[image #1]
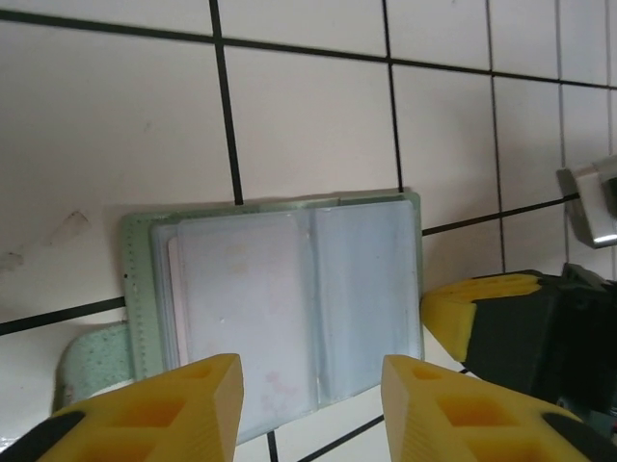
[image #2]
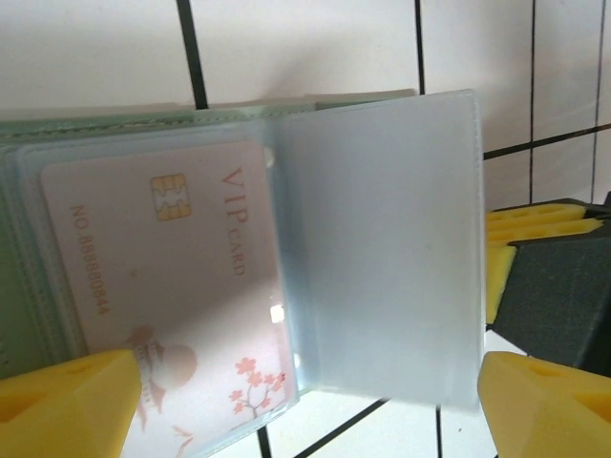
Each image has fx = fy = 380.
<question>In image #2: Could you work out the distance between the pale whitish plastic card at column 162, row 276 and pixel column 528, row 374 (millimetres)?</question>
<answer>roughly 90 mm</answer>
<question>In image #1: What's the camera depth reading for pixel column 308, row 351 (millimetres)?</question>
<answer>About 180 mm from the camera.</answer>
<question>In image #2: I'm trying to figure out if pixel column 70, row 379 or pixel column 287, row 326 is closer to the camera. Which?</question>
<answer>I'd say pixel column 70, row 379.</answer>
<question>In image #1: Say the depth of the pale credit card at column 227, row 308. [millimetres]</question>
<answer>157 mm.</answer>
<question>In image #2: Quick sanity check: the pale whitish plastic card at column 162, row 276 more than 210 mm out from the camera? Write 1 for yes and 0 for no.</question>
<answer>0</answer>
